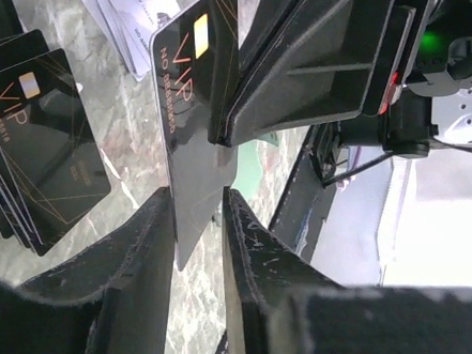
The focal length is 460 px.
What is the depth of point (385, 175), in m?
0.99
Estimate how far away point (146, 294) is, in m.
0.09
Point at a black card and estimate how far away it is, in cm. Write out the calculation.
Pixel: (39, 128)
Opposite edges: (12, 67), (70, 228)
Size in the image = √((70 - 12)² + (228 - 67)²) = 171 px
True size ≈ 8.6 cm
Depth = focal length · true size / size in the image = 460 · 8.6 / 171 = 23.1 cm
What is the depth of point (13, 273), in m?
0.22
